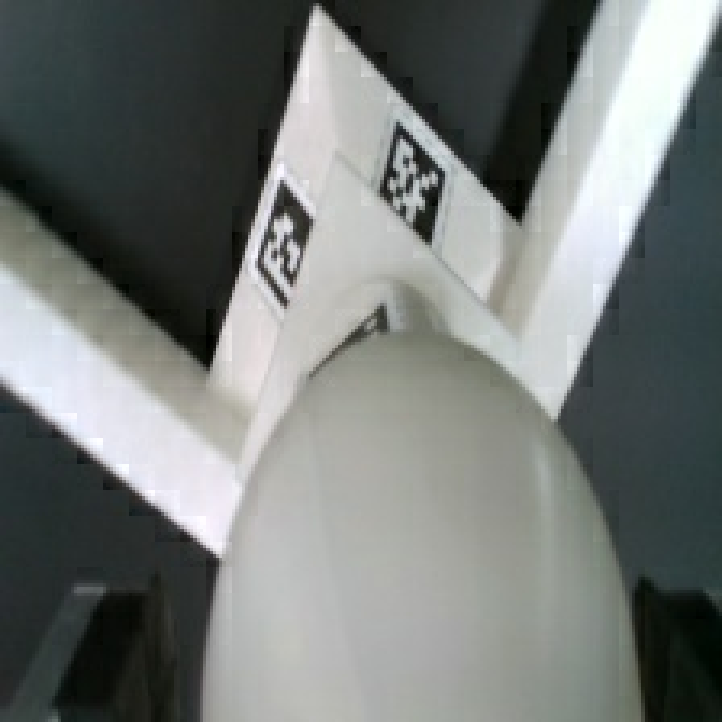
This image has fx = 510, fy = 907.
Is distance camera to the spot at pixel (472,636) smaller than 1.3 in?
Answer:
Nope
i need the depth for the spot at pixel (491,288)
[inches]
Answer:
Roughly 7.2 in.
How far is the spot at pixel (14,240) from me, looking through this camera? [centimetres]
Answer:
It's roughly 16.5 cm from the lens.
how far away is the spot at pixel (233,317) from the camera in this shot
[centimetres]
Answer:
18.4 cm.
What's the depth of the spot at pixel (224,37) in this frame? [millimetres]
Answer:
About 175 mm.
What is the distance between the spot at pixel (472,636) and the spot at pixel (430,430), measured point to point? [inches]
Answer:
Looks like 0.6 in.
